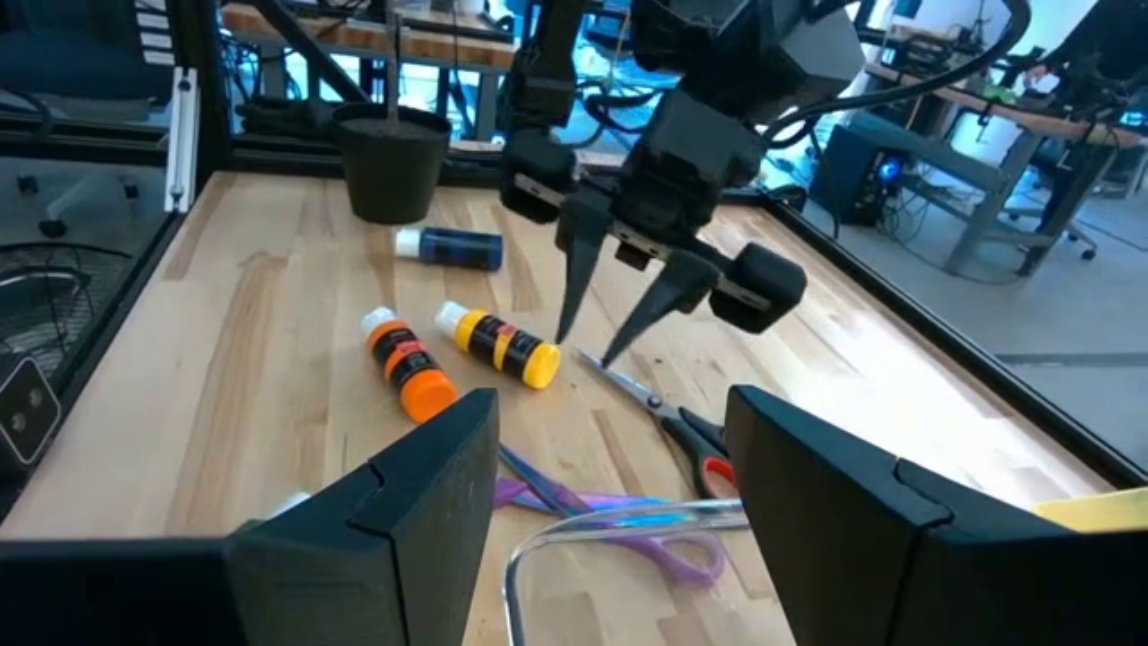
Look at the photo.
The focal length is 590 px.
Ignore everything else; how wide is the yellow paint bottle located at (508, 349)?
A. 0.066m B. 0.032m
B.
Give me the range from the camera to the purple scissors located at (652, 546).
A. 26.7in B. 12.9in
B.
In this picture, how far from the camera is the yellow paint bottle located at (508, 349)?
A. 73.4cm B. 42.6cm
B.
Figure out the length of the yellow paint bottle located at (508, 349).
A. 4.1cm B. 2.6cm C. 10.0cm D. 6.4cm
C.
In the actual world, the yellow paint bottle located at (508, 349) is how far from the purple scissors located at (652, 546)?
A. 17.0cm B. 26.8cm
A.
